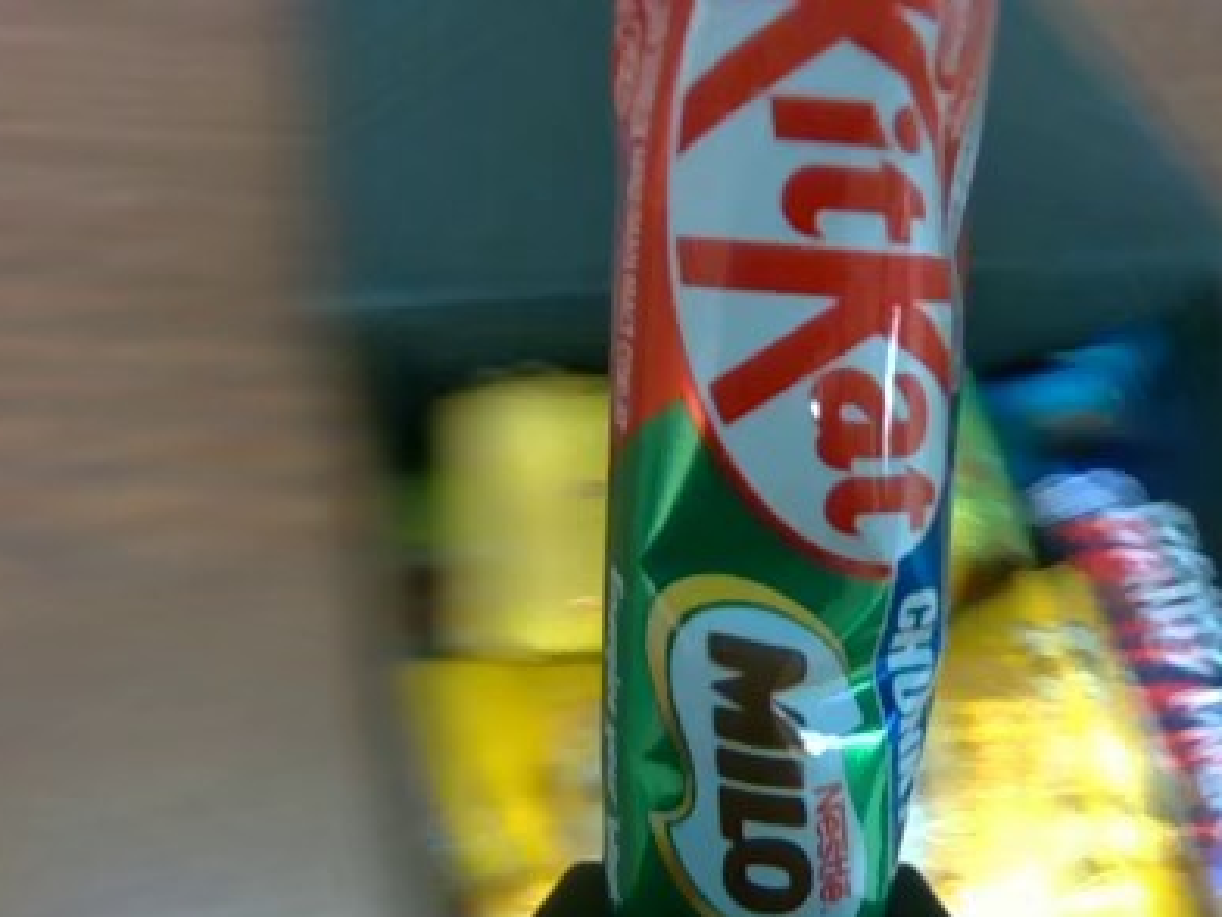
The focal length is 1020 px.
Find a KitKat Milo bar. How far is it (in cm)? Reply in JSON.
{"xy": [799, 107], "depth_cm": 5.6}
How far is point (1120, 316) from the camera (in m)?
0.24
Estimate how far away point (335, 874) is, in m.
0.23
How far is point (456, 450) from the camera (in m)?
0.19
